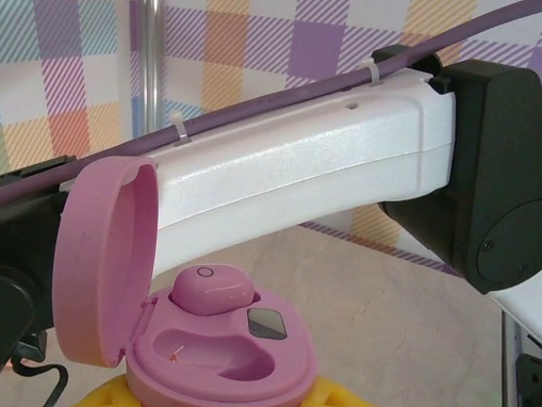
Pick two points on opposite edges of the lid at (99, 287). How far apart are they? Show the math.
Physical size ≈ 3.8 cm
Edge pixels: (89, 363), (118, 159)
Size in pixels = √((118 − 89)² + (363 − 159)²) = 206 px
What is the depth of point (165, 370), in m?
0.075
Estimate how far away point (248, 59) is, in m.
0.773
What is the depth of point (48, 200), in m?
0.173
